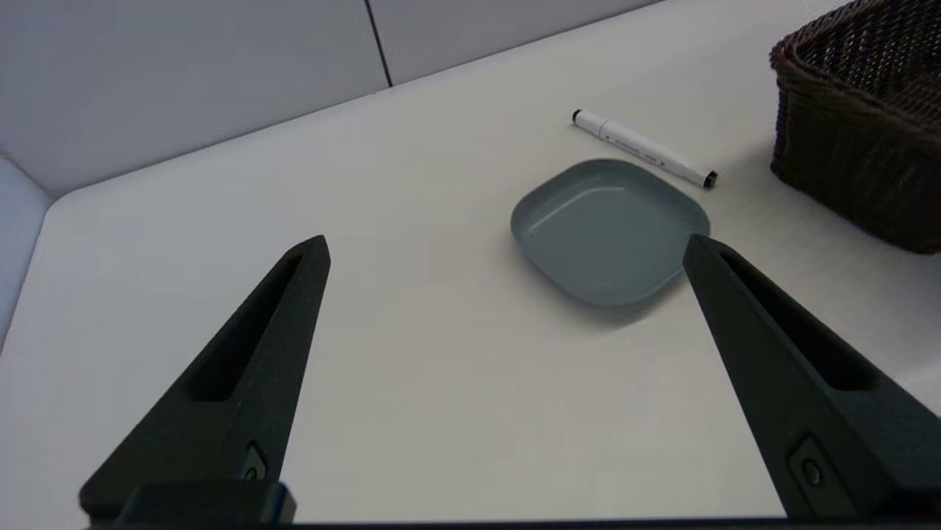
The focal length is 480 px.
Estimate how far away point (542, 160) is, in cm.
45.6
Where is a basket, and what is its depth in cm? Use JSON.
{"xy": [860, 125], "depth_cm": 30.4}
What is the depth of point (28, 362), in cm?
38.7
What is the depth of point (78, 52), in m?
0.45
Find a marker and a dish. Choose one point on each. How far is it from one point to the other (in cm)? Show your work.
Marker: at (644, 149), depth ≈ 43.1 cm
Dish: at (610, 228), depth ≈ 38.6 cm
Difference across the image ≈ 8.8 cm
Depth difference = 43.1 − 38.6 = 4.5 cm
Total distance = √(difference across the image² + depth difference²) = √(8.8² + 4.5²) = 9.9 cm
